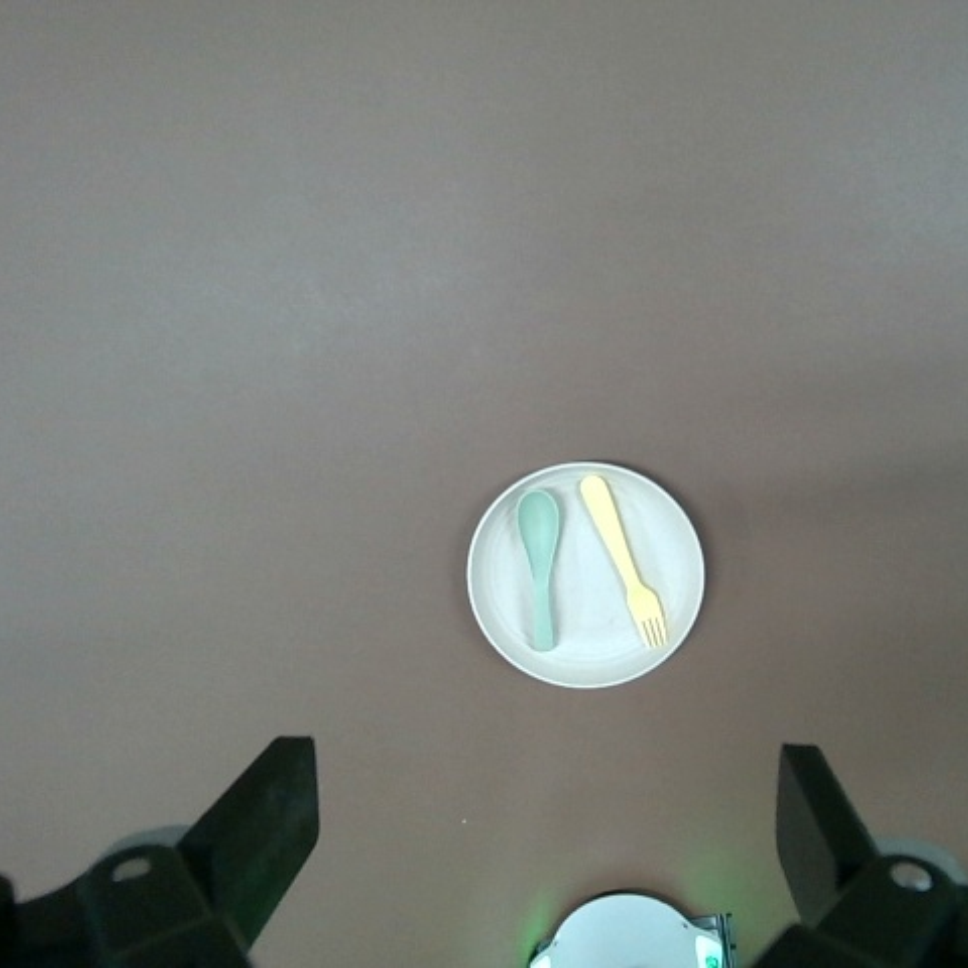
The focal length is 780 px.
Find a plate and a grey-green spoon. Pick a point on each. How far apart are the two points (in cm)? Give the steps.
Plate: at (599, 654), depth: about 68.8 cm
Grey-green spoon: at (537, 513), depth: about 65.7 cm
Offset across the image: about 13.6 cm
Depth offset = 68.8 - 65.7 = 3.1 cm
Straight-line distance = sqrt(offset across the image^2 + depth offset^2) = sqrt(13.6^2 + 3.1^2) = 13.9 cm
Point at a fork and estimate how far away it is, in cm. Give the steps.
Location: (644, 603)
Opposite edges: (589, 477), (661, 645)
Size in pixels = sqrt((661 - 589)^2 + (645 - 477)^2) = 183 px
Real size: about 16.2 cm
Depth = focal length * real size / size in pixels = 780 * 16.2 / 183 = 69.0 cm
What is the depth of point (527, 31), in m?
0.587
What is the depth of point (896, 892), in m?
0.102
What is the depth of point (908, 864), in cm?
10.7
